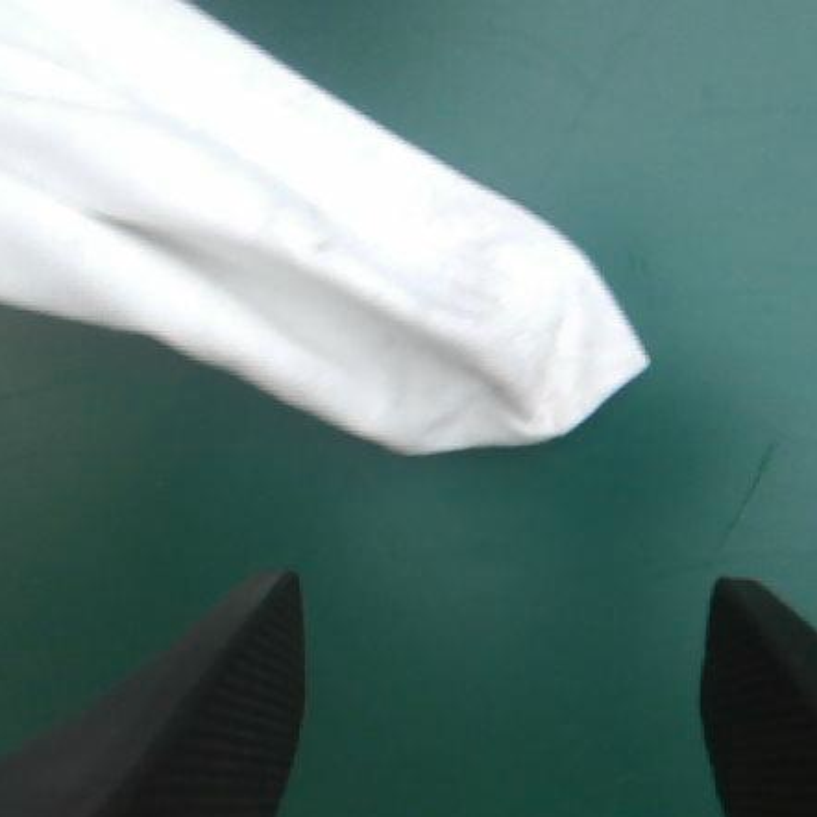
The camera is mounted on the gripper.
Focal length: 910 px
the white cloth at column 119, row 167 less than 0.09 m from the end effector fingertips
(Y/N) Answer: N
